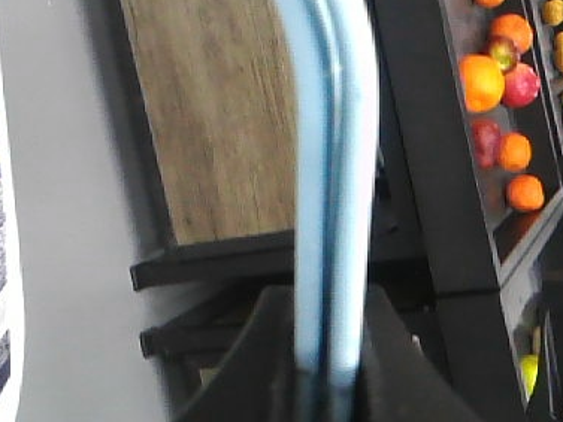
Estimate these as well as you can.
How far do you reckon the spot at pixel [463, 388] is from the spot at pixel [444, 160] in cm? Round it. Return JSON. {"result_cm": 35}
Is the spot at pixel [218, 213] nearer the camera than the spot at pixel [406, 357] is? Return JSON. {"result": false}
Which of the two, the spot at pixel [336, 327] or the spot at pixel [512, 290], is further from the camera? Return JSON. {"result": "spot at pixel [512, 290]"}
